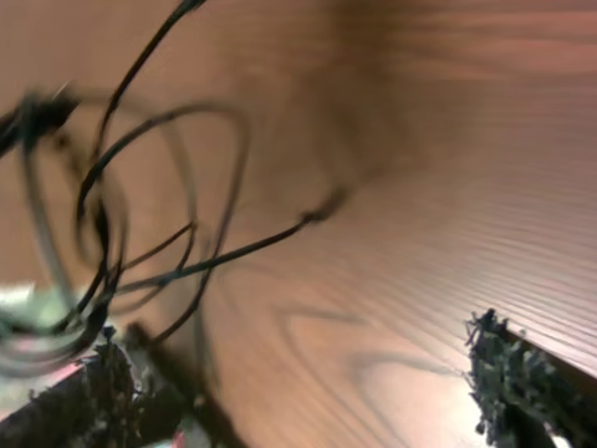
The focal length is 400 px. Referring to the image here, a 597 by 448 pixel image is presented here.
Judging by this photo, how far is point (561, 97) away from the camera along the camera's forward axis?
0.209 meters

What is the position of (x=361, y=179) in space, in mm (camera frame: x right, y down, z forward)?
(47, -33, 308)

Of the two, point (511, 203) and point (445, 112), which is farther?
point (445, 112)

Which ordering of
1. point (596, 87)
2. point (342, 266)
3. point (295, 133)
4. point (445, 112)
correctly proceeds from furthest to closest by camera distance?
point (295, 133) → point (342, 266) → point (445, 112) → point (596, 87)

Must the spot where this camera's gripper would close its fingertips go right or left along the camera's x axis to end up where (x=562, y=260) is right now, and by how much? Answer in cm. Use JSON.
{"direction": "right", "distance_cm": 14.0}

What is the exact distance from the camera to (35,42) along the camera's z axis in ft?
2.487

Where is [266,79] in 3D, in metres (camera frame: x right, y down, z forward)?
(-0.031, -0.141, 0.390)

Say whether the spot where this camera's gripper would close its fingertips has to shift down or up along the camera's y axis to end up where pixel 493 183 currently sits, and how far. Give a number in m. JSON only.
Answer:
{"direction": "up", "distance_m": 0.058}

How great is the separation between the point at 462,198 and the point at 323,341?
6.61 inches

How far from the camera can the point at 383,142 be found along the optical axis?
29.2 centimetres

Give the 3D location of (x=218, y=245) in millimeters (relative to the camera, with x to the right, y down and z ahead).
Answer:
(-93, 25, 466)

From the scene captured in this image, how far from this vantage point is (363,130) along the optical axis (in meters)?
0.305

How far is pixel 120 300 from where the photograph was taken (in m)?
0.731

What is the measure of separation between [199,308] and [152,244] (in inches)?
6.43

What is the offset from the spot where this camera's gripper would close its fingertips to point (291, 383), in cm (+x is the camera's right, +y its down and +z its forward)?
(-0.4, 11.5, 28.3)

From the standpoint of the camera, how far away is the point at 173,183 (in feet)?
1.801

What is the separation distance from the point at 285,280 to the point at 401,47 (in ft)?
0.714

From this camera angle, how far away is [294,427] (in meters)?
0.377

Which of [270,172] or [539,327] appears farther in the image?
[270,172]

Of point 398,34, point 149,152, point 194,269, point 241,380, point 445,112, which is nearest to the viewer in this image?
point 445,112

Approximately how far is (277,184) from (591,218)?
9.71 inches

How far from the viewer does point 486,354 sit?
0.793 ft

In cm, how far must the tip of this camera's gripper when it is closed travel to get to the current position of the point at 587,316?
18.4

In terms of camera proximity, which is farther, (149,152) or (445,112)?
(149,152)

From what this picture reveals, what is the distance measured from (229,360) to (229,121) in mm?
269

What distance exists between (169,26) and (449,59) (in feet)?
1.415

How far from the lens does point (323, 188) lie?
337 mm
